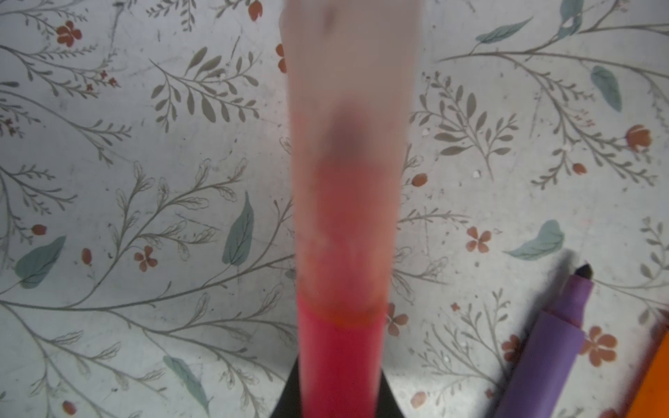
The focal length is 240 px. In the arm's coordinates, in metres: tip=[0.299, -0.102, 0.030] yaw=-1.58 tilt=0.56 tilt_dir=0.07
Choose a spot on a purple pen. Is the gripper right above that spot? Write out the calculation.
Purple pen: pixel (556, 340)
Where the gripper would land: (335, 325)
Offset right in the image ≈ 0.093 m
Offset up in the image ≈ 0.000 m
Image right, in the arm's axes = (cos(yaw), sin(yaw)) = (cos(-1.58), sin(-1.58)) = (-0.009, -1.000)
Image up, in the arm's axes = (-sin(yaw), cos(yaw)) = (1.000, -0.009)
Move = offset right * image right + offset up * image up = 0.093 * (-0.009, -1.000) + 0.000 * (1.000, -0.009) = (-0.001, -0.093) m
Goal = tip + move = (0.299, -0.102) + (-0.001, -0.093) = (0.298, -0.195) m
Distance to move = sqrt((-0.001)^2 + (-0.093)^2) = 0.093 m
Lined up (within 0.02 m)? 0.093 >= 0.02, so no
